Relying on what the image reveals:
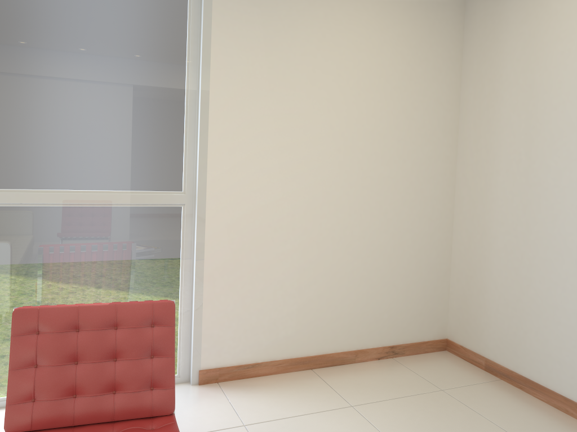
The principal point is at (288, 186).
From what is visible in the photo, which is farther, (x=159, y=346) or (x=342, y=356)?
(x=342, y=356)

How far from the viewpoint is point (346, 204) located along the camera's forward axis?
366 cm

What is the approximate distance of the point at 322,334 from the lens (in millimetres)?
3647

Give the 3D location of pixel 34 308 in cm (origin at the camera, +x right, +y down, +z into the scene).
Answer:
(-111, 53, 218)

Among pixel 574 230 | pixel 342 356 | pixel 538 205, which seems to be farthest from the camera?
pixel 342 356

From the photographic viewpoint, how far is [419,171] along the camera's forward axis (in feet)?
12.8

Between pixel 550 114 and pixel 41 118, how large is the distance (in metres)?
3.17

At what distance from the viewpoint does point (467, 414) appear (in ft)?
9.97

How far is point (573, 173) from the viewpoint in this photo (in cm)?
310

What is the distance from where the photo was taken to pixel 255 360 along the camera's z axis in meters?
3.45

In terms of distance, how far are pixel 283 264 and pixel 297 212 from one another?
0.37 metres

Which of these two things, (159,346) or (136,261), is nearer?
(159,346)

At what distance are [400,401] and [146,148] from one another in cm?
228

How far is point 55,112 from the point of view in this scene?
2931 mm

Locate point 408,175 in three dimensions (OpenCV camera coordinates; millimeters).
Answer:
(928, -84, 3864)

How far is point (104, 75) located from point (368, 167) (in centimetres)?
192

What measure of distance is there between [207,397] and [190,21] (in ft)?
7.85

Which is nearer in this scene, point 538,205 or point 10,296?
point 10,296

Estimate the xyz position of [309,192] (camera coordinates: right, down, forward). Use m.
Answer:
(0.15, 0.04, 3.54)

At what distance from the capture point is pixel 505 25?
361 centimetres

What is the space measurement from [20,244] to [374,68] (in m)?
2.63

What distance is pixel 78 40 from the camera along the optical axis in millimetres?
2957

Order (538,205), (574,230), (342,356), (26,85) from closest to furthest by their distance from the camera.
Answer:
(26,85) → (574,230) → (538,205) → (342,356)
